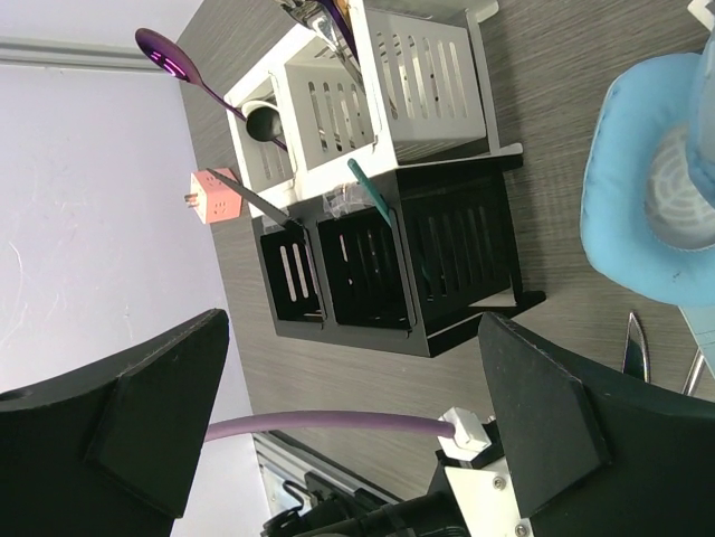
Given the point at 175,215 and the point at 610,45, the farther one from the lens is the point at 175,215.
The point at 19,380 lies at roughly 65.1 cm from the camera.
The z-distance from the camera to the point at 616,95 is 19.8 cm.
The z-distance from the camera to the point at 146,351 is 10.2 cm.
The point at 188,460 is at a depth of 11.6 cm.
